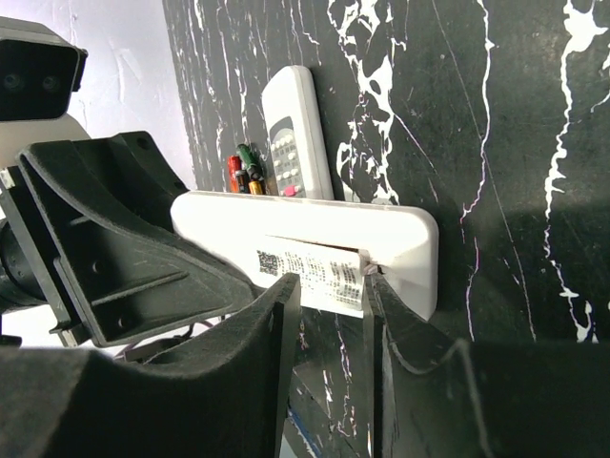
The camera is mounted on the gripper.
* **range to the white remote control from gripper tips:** 4.2 in
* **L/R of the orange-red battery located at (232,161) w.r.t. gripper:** left
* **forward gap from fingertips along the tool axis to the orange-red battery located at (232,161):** 9.3 in
